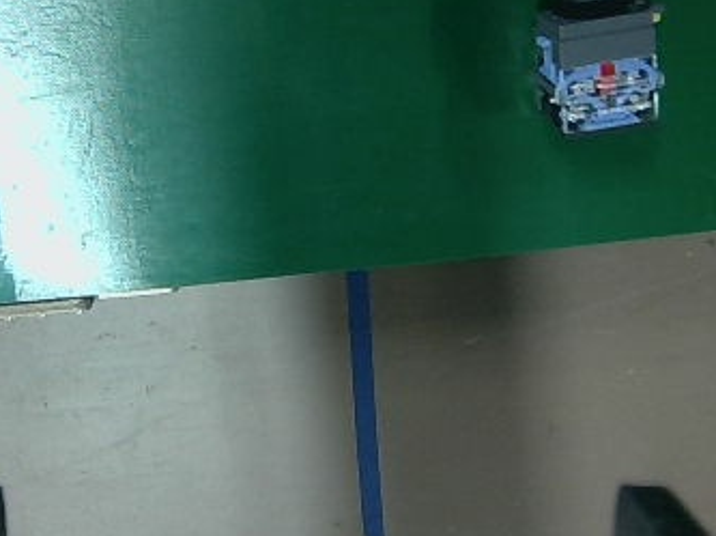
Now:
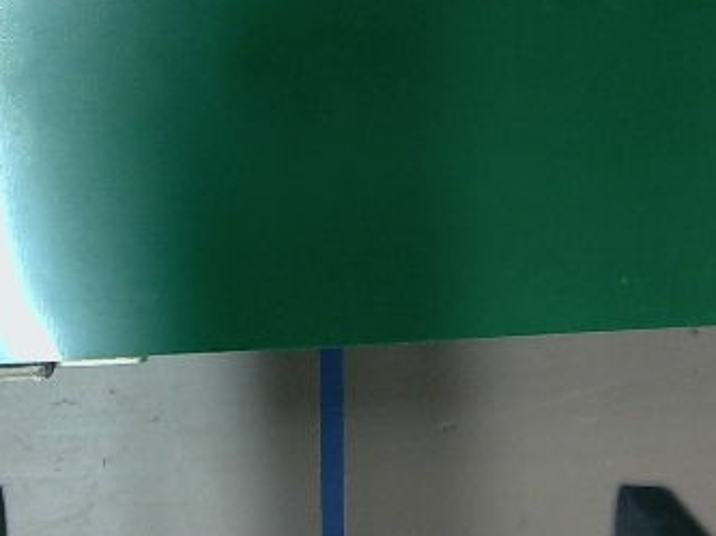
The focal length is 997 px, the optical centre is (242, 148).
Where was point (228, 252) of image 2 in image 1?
[251, 185]
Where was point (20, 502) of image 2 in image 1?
[72, 432]
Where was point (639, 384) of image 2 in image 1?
[658, 294]
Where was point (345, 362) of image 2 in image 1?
[371, 286]
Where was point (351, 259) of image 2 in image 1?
[368, 185]
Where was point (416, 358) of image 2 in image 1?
[439, 279]
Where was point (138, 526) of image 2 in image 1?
[184, 448]
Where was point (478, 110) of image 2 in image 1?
[483, 36]
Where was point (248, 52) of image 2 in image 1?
out of view
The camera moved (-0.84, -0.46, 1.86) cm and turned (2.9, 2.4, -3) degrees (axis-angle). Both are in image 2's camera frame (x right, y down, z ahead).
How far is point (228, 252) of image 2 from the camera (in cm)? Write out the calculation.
Same point in image 1: (251, 185)
Lens distortion: small
Corrected for the turn = (251, 185) rotated by (-2.9, -2.4, 3) degrees = (206, 235)
Parallax in x = 206 − 228 = -22 px
Pixels from centre = 206 − 242 = -36 px
Depth = (focal length × move right − pixels from centre × move ahead) / parallax = (997 × (-0.84) − (-36) × 1.86) / (-22) = (-837.48 − (-66.96)) / (-22) = -770.52 / (-22) = 35.0 cm
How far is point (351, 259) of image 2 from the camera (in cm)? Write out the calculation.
Same point in image 1: (368, 185)
Lens distortion: small
Corrected for the turn = (368, 185) rotated by (-2.9, -2.4, 3) degrees = (323, 241)
Parallax in x = 323 − 351 = -28 px
Pixels from centre = 323 − 242 = 81 px
Depth = (focal length × move right − pixels from centre × move ahead) / parallax = (997 × (-0.84) − 81 × 1.86) / (-28) = (-837.48 − 150.66) / (-28) = -988.14 / (-28) = 35.3 cm
